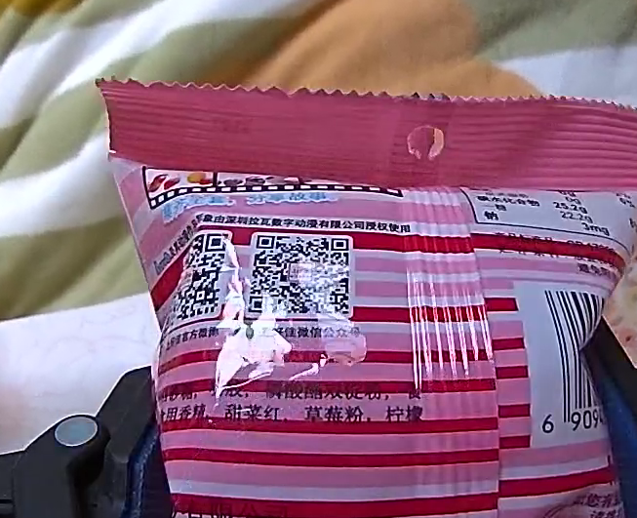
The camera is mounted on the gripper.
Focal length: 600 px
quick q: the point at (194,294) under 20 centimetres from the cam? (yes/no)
yes
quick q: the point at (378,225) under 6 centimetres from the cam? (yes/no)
no
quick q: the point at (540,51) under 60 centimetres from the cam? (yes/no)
yes
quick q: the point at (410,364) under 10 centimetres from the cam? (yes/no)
yes
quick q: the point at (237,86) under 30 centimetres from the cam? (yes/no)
no
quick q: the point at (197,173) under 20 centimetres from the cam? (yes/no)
yes
